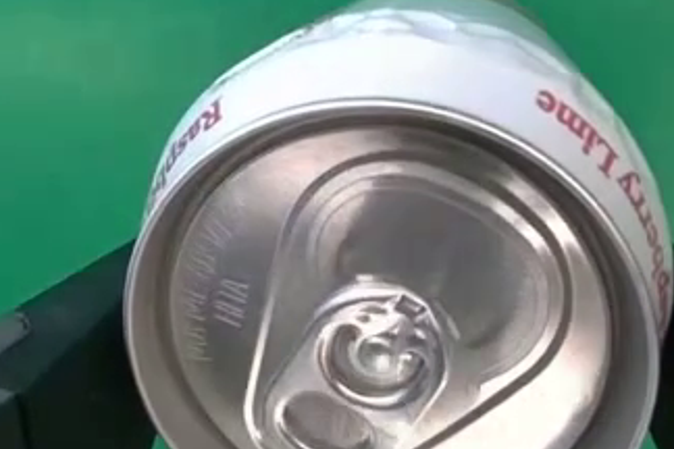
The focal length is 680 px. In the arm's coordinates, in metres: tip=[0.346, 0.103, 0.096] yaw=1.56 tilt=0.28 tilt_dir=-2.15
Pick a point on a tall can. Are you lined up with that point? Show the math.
Tall can: at (400, 279)
Going straight down, the gripper lands at: (409, 259)
Offset right in the image: about 0.003 m
Offset up in the image: about 0.010 m, ignoring height (the point only appears below the landing spot because of the viewpoint)
Image right, in the arm's axes = (cos(yaw), sin(yaw)) = (cos(1.56), sin(1.56)) = (0.011, 1.000)
Image up, in the arm's axes = (-sin(yaw), cos(yaw)) = (-1.000, 0.011)
Move = offset right * image right + offset up * image up = 0.003 * (0.011, 1.000) + 0.010 * (-1.000, 0.011) = (-0.010, 0.003) m
Goal = tip + move = (0.346, 0.103) + (-0.010, 0.003) = (0.336, 0.106) m
Length of the move = sqrt((-0.010)^2 + 0.003^2) = 0.010 m
Lined up (within 0.02 m)? 0.010 < 0.02, so yes
